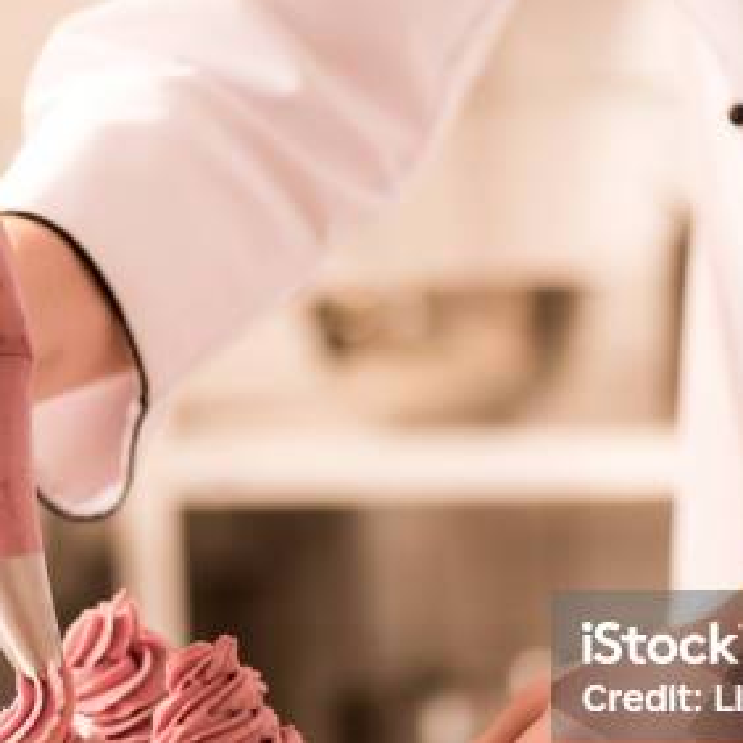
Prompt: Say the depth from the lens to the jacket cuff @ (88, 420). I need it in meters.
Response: 1.336 meters

